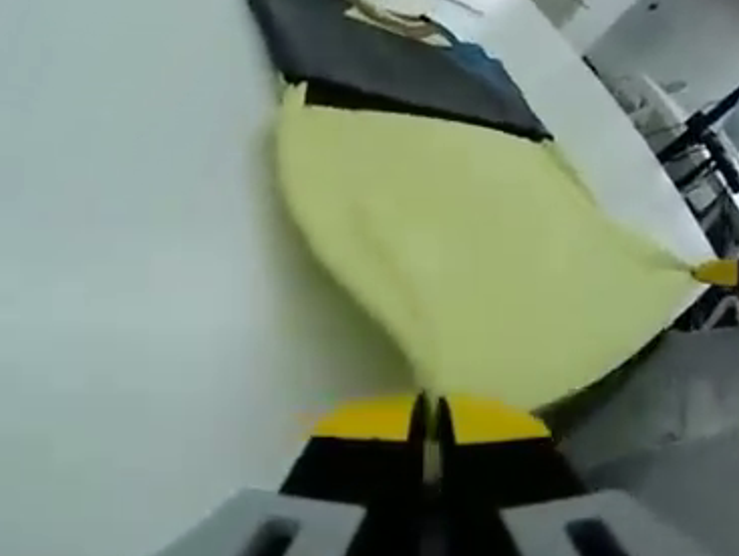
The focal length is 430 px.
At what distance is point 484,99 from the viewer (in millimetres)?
377

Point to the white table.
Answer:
(25,146)

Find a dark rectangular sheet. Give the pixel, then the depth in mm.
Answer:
[387,47], 337 mm

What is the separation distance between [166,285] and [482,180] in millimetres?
223

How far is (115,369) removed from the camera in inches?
5.73

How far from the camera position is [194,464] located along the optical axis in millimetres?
145

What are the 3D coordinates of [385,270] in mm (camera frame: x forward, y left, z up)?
(211, -8, 4)

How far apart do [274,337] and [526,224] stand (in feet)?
0.64

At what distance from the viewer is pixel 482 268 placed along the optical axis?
238mm

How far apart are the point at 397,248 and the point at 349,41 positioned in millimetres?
202

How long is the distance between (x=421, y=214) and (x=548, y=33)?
0.89 metres

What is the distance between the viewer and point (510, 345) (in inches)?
8.73

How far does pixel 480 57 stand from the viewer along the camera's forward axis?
44.9cm

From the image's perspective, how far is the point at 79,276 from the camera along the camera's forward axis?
0.15 metres

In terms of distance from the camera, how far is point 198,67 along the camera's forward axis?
0.779ft

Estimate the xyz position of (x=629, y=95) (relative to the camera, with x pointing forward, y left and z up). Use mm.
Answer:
(2615, -2000, 1373)

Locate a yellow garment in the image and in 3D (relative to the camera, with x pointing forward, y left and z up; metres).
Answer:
[437, 238], at (0.232, -0.038, 0.022)

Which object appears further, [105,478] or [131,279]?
[131,279]

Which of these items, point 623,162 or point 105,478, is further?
point 623,162

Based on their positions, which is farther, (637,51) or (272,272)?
(637,51)
